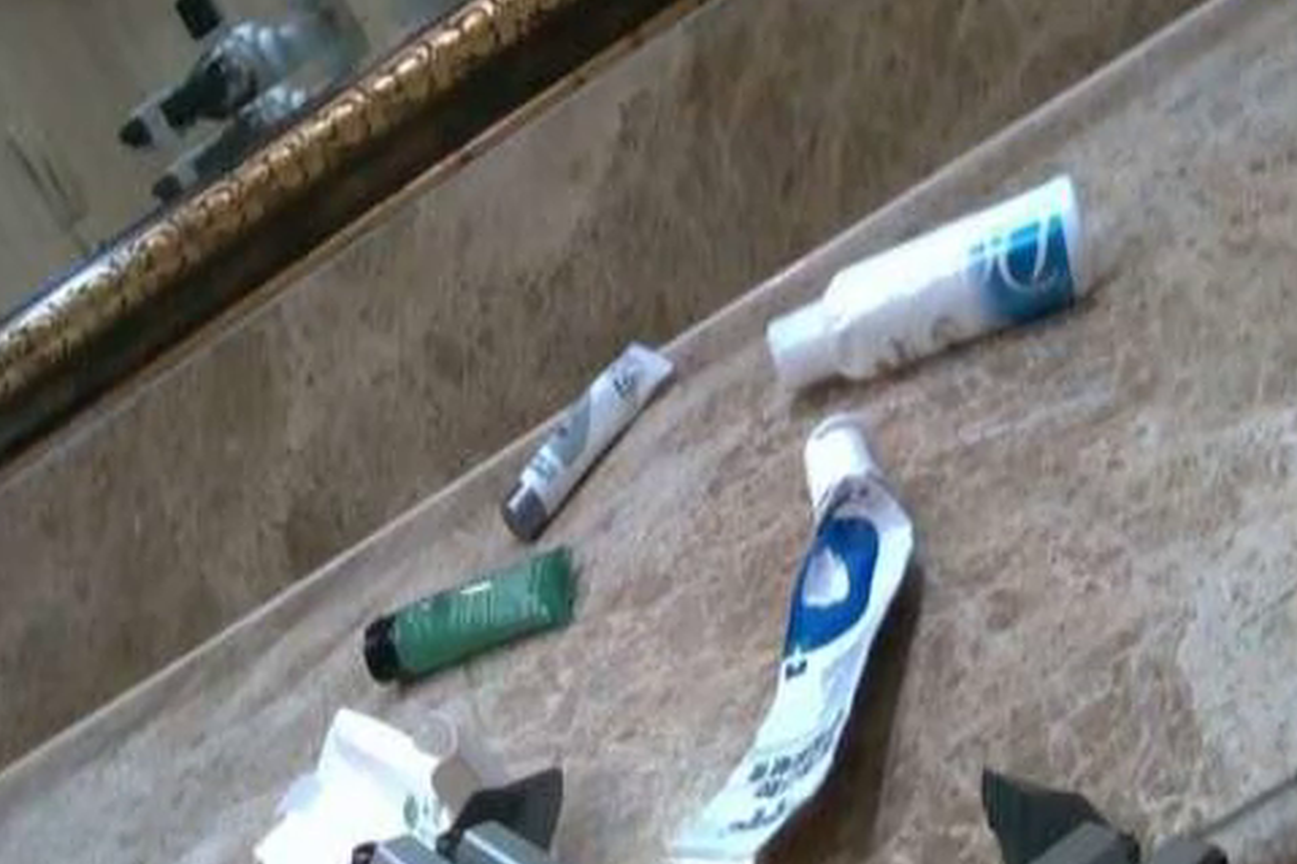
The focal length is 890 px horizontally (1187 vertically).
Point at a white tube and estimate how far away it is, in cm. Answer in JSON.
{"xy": [924, 293], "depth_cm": 37.7}
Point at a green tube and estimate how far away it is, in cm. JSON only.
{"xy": [472, 618], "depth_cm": 40.2}
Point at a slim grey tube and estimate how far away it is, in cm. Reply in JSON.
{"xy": [588, 440], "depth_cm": 47.2}
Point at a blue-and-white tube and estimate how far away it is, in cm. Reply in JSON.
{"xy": [816, 648], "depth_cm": 30.3}
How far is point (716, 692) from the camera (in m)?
0.320
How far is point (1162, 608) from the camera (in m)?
0.255
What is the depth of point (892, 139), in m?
0.504
